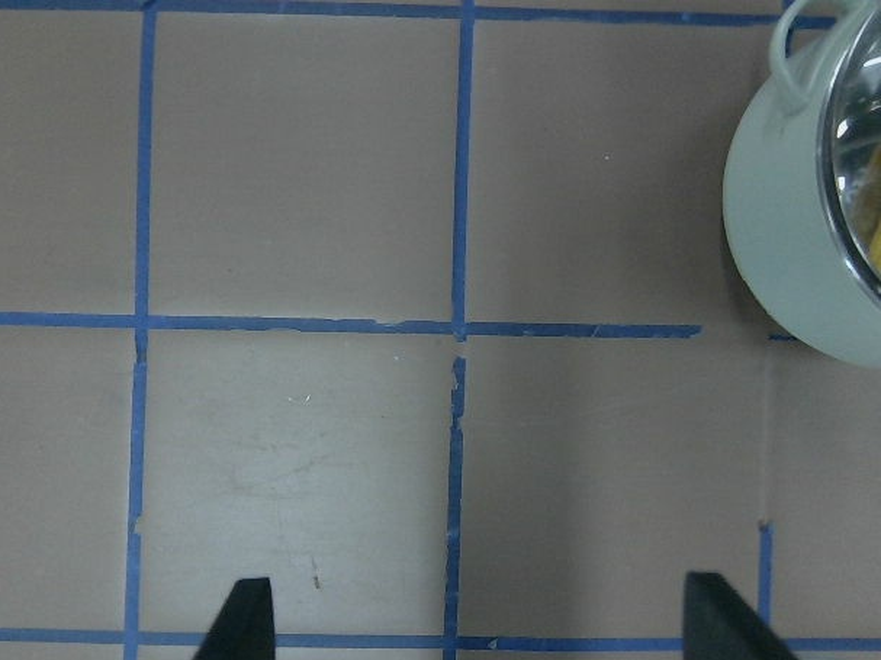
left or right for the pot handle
right

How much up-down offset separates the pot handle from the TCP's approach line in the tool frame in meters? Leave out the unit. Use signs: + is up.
0.183

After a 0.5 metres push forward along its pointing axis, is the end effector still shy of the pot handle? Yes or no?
No.

